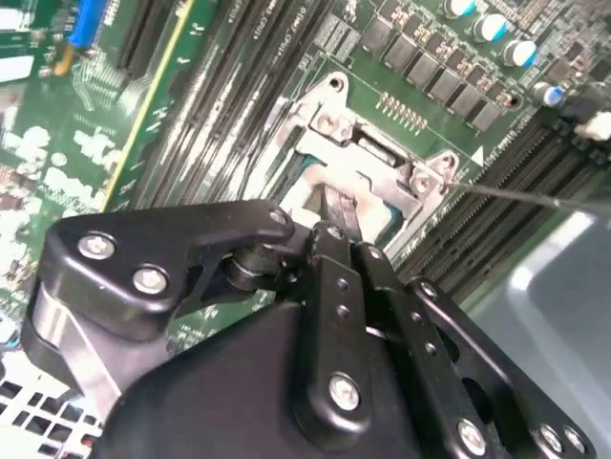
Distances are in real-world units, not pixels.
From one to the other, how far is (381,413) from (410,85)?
119mm

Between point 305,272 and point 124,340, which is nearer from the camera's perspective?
point 124,340

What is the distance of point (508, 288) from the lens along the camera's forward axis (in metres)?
0.182

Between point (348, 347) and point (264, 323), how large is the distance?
0.019m

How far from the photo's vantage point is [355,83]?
0.476 ft

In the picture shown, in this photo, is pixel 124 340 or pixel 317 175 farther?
pixel 317 175

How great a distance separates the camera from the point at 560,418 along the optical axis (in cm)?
9.0

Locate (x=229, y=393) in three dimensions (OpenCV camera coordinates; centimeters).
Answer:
(-1.2, 2.8, 6.3)

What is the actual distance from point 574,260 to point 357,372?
0.143 metres

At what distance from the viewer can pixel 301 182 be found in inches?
6.27

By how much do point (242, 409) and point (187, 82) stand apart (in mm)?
122

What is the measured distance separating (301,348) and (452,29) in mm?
125

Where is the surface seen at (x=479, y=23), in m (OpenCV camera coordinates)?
(0.061, -0.071, 0.130)

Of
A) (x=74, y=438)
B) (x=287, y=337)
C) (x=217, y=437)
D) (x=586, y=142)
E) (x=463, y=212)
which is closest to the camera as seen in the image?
(x=217, y=437)

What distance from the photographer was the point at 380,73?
14.3 centimetres

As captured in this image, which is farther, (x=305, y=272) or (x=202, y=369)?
(x=305, y=272)

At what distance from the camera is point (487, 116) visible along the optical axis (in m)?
0.144

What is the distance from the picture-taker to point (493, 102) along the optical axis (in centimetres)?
14.7

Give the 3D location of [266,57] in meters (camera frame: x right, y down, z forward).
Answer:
(-0.014, -0.063, 0.140)

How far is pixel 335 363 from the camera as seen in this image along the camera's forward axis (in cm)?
7.0

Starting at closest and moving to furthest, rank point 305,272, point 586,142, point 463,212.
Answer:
1. point 305,272
2. point 586,142
3. point 463,212

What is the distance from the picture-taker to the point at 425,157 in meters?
0.158

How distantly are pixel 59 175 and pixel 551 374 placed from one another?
8.65 inches
